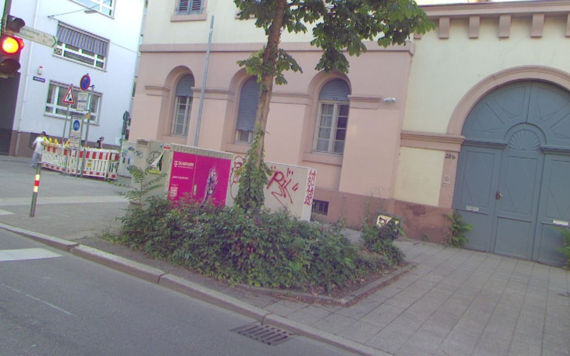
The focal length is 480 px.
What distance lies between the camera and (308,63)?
12.8 metres

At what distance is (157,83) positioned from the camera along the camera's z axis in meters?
15.7

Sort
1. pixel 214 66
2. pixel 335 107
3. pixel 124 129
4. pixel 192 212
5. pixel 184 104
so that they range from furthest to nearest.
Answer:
1. pixel 124 129
2. pixel 184 104
3. pixel 214 66
4. pixel 335 107
5. pixel 192 212

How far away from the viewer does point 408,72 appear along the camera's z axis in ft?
38.2

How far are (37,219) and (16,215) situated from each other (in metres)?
0.43

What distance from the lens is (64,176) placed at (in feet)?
60.3

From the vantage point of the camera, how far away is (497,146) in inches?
429

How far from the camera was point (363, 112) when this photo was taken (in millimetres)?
11962

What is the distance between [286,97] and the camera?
13.1m

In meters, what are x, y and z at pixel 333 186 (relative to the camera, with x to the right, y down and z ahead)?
(1.29, 0.21, 12.55)

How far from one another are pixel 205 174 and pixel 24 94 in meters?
19.5

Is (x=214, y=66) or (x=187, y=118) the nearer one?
(x=214, y=66)

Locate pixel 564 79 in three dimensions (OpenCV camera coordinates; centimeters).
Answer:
(606, -205, 1018)

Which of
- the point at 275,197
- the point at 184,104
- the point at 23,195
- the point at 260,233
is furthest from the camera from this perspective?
the point at 184,104

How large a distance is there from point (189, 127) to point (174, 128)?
586 millimetres

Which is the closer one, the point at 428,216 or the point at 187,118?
the point at 428,216

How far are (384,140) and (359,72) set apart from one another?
1820 mm

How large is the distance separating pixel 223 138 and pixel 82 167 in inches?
255

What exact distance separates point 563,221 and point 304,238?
654cm

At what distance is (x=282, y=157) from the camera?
1309 cm

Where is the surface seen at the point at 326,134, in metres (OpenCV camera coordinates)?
(1.17, -1.19, 13.34)

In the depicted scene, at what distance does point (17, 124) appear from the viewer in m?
23.8

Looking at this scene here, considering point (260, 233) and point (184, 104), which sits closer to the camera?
point (260, 233)
